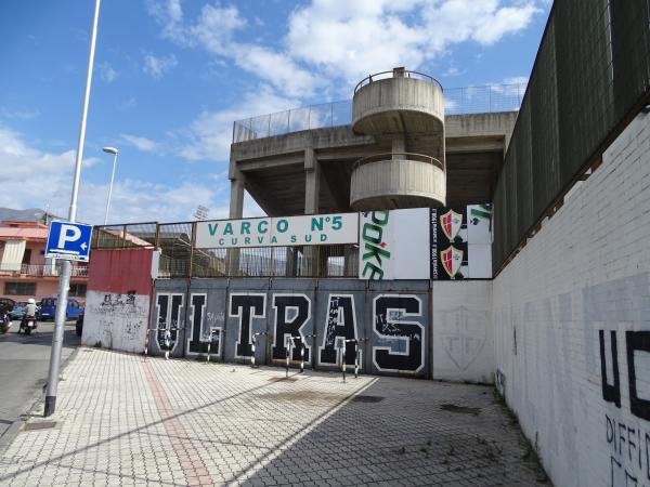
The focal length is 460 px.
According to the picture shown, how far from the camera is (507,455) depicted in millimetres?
6516

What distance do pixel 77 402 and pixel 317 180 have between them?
59.0ft

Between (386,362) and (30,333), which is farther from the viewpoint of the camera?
(30,333)

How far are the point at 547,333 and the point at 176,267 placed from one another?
50.5 feet

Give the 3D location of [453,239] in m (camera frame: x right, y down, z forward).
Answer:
(3.86, -0.11, 13.86)

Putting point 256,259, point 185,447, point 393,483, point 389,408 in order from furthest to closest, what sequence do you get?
point 256,259
point 389,408
point 185,447
point 393,483

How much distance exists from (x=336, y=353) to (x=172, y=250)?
27.1 feet

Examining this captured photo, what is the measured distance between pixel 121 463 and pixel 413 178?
1593cm

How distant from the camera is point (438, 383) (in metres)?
13.0

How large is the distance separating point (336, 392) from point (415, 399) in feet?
6.25

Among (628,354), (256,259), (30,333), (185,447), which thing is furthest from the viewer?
(30,333)

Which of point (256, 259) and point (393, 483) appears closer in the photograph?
point (393, 483)

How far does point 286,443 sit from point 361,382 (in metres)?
6.29

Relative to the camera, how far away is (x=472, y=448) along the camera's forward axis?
22.2 feet

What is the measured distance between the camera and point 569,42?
177 inches

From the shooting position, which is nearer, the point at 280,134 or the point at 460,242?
the point at 460,242

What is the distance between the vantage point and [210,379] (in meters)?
12.6

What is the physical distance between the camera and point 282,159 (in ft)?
86.6

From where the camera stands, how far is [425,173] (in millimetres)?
19516

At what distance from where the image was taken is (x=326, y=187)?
28359mm

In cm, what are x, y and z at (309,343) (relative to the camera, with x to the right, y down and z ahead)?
(-52, 331, 1523)

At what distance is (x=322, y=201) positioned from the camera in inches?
1249

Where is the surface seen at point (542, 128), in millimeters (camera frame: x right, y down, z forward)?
(2746, -1459, 5832)
